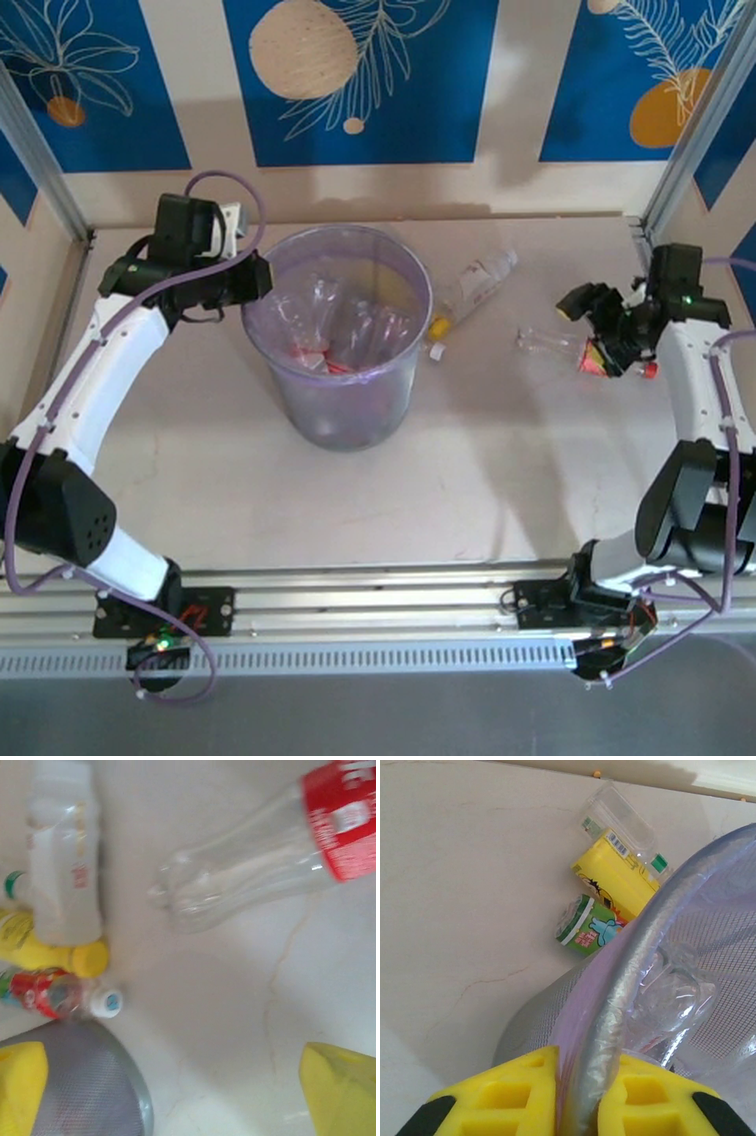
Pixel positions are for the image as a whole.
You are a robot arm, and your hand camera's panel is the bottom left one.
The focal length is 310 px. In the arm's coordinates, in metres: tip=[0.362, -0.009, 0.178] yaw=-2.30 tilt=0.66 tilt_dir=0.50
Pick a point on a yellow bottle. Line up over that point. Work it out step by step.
Yellow bottle: at (30, 948)
Where the gripper would land: (307, 949)
Offset right in the image ≈ -0.274 m
Offset up in the image ≈ -0.031 m
Image right, in the arm's axes = (cos(yaw), sin(yaw)) = (cos(-2.30), sin(-2.30)) = (-0.666, -0.746)
Image up, in the arm's axes = (-sin(yaw), cos(yaw)) = (0.746, -0.666)
Move = offset right × image right + offset up × image up = -0.274 × (-0.666, -0.746) + (-0.031) × (0.746, -0.666) = (0.159, 0.225) m
Goal = tip + move = (0.362, -0.009) + (0.159, 0.225) = (0.521, 0.216) m
Distance to move = √(0.159² + 0.225²) = 0.276 m
Already lined up (within 0.02 m)? 0.276 ≥ 0.02, so no
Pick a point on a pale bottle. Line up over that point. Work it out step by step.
Pale bottle: at (61, 854)
Where the gripper would land: (307, 949)
Offset right in the image ≈ -0.201 m
Offset up in the image ≈ 0.067 m
Image right, in the arm's axes = (cos(yaw), sin(yaw)) = (cos(-2.30), sin(-2.30)) = (-0.666, -0.746)
Image up, in the arm's axes = (-sin(yaw), cos(yaw)) = (0.746, -0.666)
Move = offset right × image right + offset up × image up = -0.201 × (-0.666, -0.746) + 0.067 × (0.746, -0.666) = (0.184, 0.105) m
Goal = tip + move = (0.362, -0.009) + (0.184, 0.105) = (0.546, 0.096) m
Distance to move = √(0.184² + 0.105²) = 0.212 m
Already lined up (within 0.02 m)? 0.212 ≥ 0.02, so no
